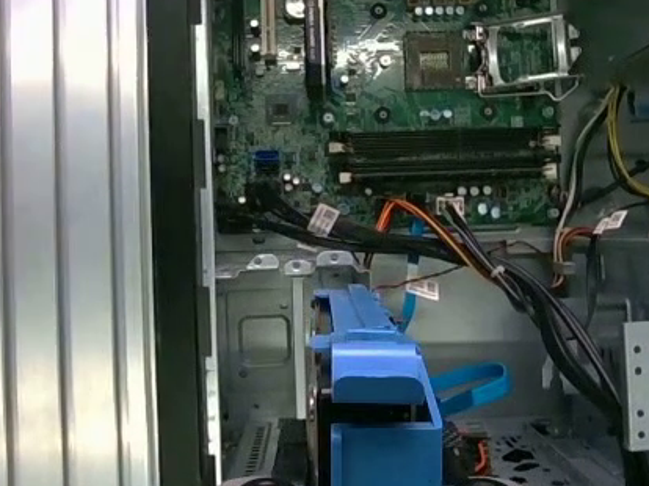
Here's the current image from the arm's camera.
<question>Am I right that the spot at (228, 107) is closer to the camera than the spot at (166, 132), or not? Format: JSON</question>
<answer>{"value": false}</answer>
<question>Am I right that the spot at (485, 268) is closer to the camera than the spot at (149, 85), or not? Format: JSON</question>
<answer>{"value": false}</answer>
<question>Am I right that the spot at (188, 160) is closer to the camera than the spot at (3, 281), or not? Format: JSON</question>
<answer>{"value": true}</answer>
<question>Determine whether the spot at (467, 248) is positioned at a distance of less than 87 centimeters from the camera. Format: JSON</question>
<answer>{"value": true}</answer>
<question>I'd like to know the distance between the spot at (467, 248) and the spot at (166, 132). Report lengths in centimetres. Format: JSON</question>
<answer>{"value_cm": 20.1}</answer>
